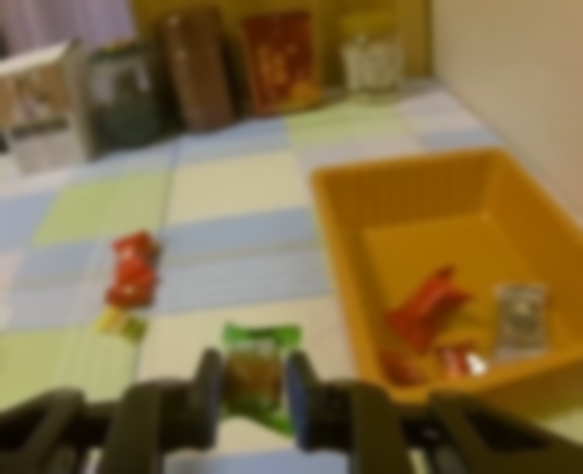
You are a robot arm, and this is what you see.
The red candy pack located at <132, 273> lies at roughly 45 cm from the camera.
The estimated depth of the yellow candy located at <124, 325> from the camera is 40 cm.
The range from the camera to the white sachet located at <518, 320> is 33 cm.
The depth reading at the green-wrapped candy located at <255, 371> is 13 cm.
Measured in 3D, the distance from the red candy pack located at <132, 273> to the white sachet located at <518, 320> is 35 cm.
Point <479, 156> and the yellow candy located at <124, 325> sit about 38 cm from each other.
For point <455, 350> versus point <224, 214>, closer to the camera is point <455, 350>.
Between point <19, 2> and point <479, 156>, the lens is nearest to point <479, 156>.
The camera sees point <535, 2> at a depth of 45 cm.
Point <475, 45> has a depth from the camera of 63 cm.
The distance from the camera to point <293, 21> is 65 cm.
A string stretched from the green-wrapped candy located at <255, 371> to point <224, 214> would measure 42 cm.
